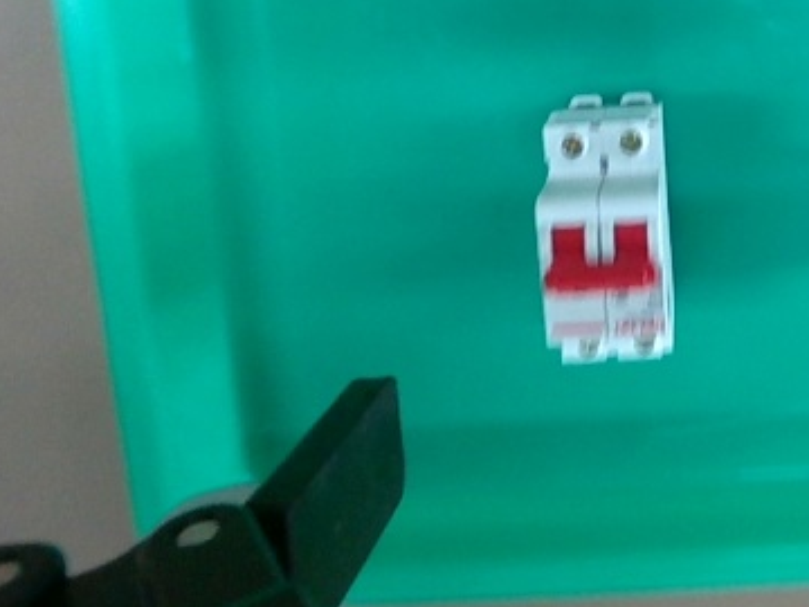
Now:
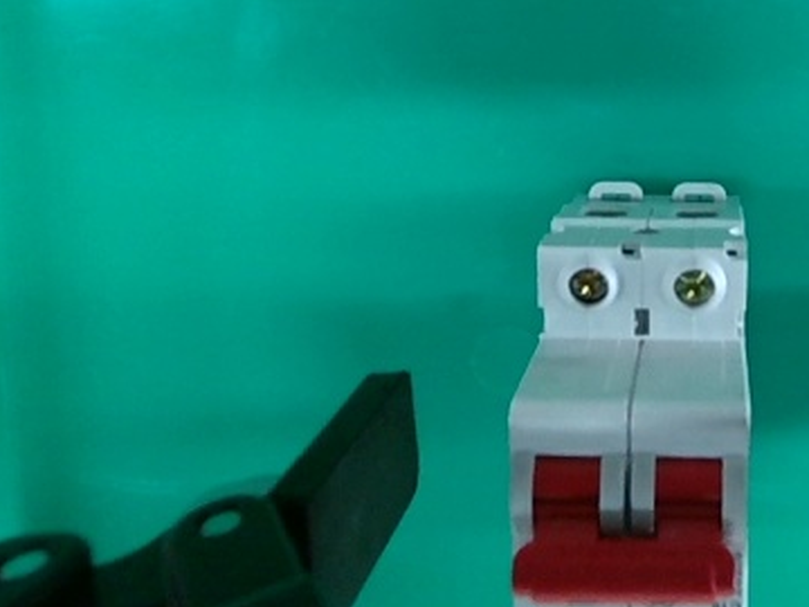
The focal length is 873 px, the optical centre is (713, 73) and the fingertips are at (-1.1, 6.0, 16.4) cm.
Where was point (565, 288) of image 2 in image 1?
[560, 148]
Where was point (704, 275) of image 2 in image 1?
[636, 135]
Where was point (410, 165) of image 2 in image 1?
[460, 96]
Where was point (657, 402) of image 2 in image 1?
[612, 197]
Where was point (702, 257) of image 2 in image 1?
[634, 126]
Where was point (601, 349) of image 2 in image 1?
[581, 178]
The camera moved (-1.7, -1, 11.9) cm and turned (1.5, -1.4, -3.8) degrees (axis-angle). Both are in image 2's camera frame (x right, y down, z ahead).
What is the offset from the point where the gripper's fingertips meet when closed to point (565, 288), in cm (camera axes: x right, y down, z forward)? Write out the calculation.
In image 1: (560, 148)
Lens distortion: small
Without the rotation = (560, 148) rotated by (-1.5, 1.4, 3.8) degrees = (576, 161)
Shift in y = 161 - 288 = -127 px
Pixels from centre = 161 - 73 = 88 px
Depth = (focal length × move down - pixels from centre × move ahead) / shift = (873 × (-1) - 88 × 11.9) / (-127) = (-873 - 1047.2) / (-127) = -1920.2 / (-127) = 15.1 cm
Right of the camera = (x - centre x) × depth / focal length = (565 - 713) × 15.1 / 873 = -2.6 cm
Down from the camera = (y - centre y) × depth / focal length = (288 - 73) × 15.1 / 873 = 3.7 cm
From the fingertips = (right, down, depth) - fingertips = (-2.6, 3.7, 15.1) - (-1.1, 6.0, 16.4) = (-1.5, -2.3, -1.3) cm
Between the fingers? no
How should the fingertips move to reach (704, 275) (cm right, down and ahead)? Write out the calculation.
In image 1: (636, 135)
Lens distortion: small
Without the rotation = (636, 135) rotated by (-1.5, 1.4, 3.8) degrees = (653, 153)
Shift in y = 153 - 275 = -122 px
Pixels from centre = 153 - 73 = 80 px
Depth = (focal length × move down - pixels from centre × move ahead) / shift = (873 × (-1) - 80 × 11.9) / (-122) = (-873 - 952) / (-122) = -1825 / (-122) = 15.0 cm
Right of the camera = (x - centre x) × depth / focal length = (704 - 713) × 15.0 / 873 = -0.2 cm
Down from the camera = (y - centre y) × depth / focal length = (275 - 73) × 15.0 / 873 = 3.5 cm
From the fingertips = (right, down, depth) - fingertips = (-0.2, 3.5, 15.0) - (-1.1, 6.0, 16.4) = (0.9, -2.5, -1.4) cm
Between the fingers? no
